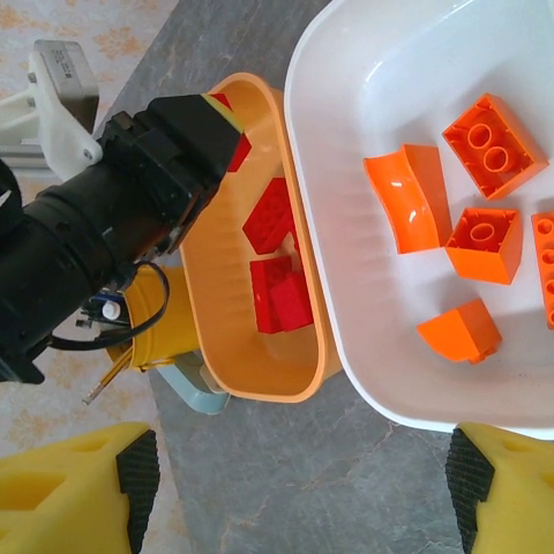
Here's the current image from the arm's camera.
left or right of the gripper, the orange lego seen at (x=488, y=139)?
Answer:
My answer: right.
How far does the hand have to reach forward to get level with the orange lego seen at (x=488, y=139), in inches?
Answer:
Looks like 7 inches.
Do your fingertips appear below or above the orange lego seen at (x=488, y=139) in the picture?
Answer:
The fingertips appear below the orange lego seen at (x=488, y=139) in the picture.
